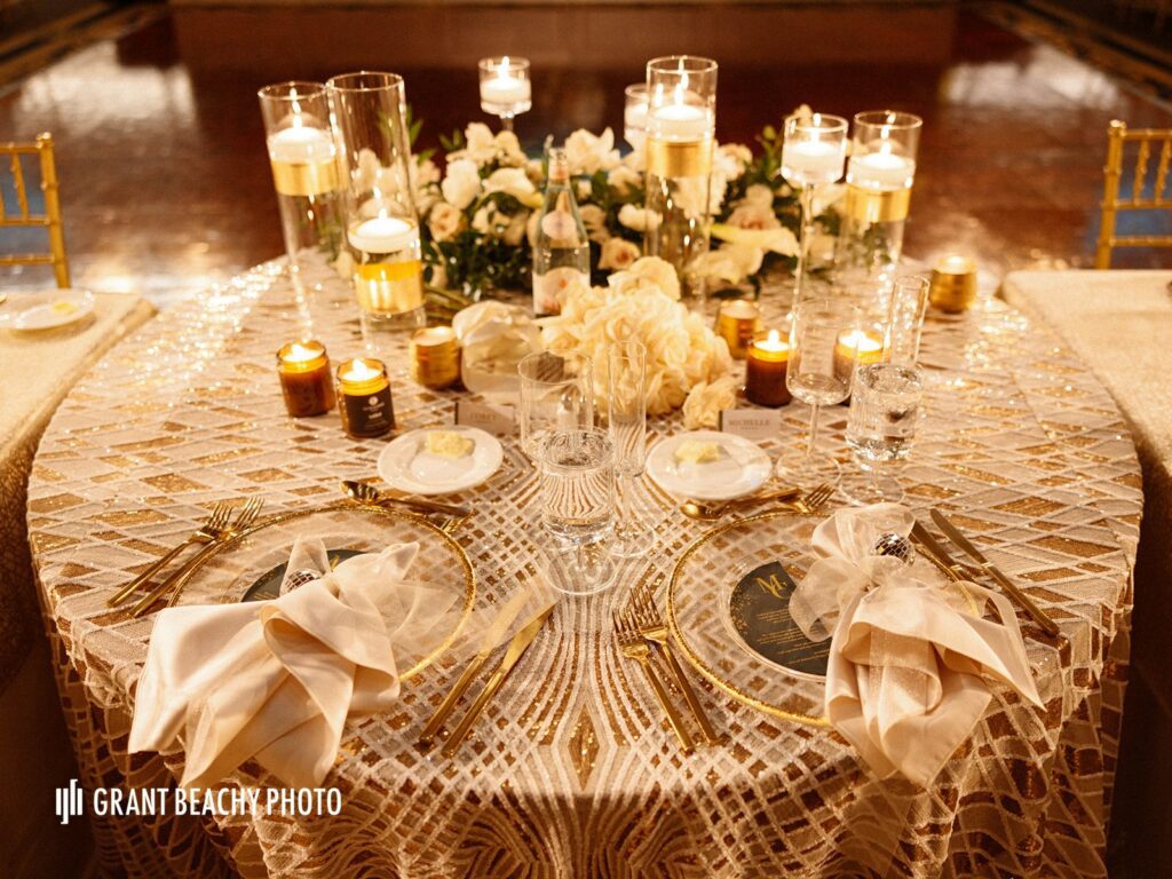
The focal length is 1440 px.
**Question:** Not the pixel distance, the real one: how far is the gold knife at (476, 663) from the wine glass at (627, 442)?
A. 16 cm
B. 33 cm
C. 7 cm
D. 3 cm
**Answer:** B

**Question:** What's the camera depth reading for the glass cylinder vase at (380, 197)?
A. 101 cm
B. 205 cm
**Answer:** B

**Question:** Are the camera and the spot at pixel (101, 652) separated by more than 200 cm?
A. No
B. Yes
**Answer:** A

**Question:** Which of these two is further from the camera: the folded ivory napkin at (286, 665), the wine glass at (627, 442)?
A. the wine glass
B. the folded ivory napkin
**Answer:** A

